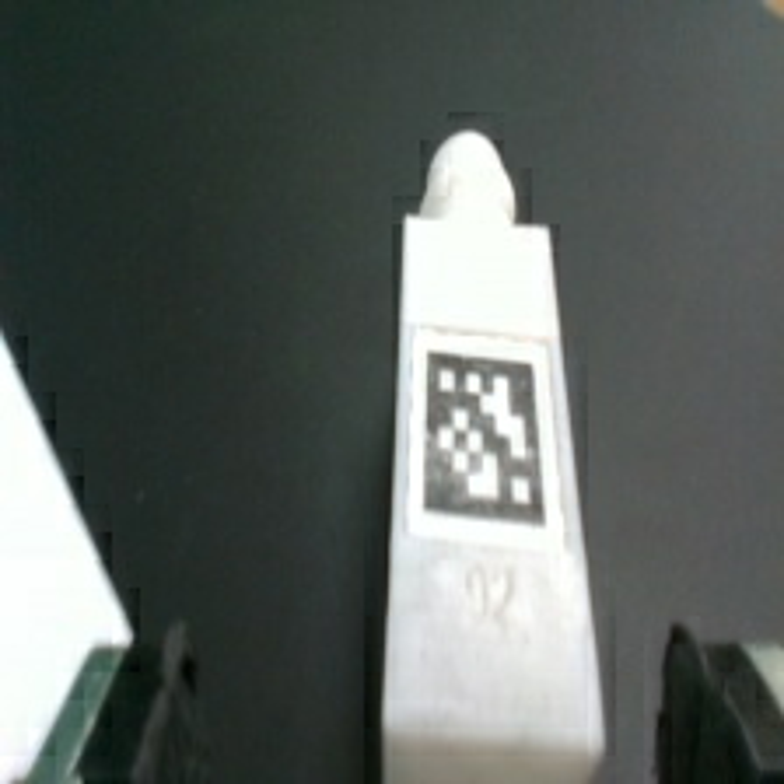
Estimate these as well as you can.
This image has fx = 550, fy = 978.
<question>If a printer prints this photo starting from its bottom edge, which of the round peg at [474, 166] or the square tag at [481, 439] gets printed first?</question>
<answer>The square tag.</answer>
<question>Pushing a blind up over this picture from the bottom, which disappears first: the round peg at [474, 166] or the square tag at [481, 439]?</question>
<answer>The square tag.</answer>
